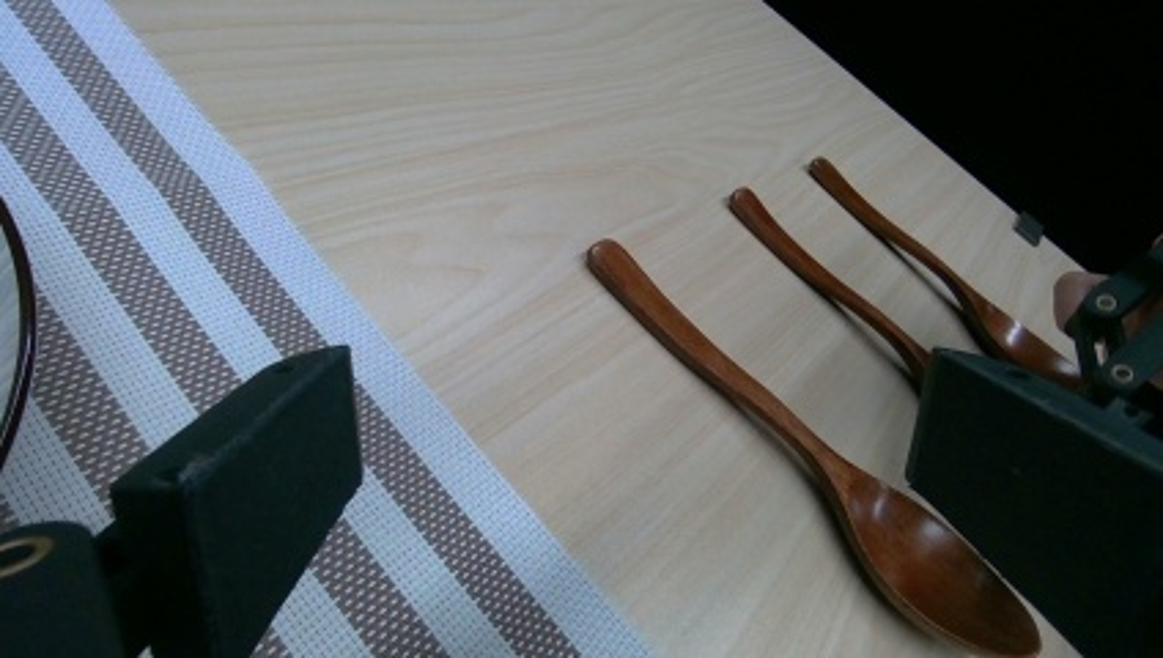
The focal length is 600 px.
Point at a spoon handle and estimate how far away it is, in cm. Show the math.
Location: (613, 264)
Opposite edges: (591, 248), (844, 486)
Apparent size = √((844 - 591)² + (486 - 248)²) = 347 px
Actual size ≈ 11.7 cm
Distance = focal length × actual size / apparent size = 600 × 11.7 / 347 = 20.2 cm
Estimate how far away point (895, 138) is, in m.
0.454
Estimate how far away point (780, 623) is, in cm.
16.4
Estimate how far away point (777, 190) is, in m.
0.319
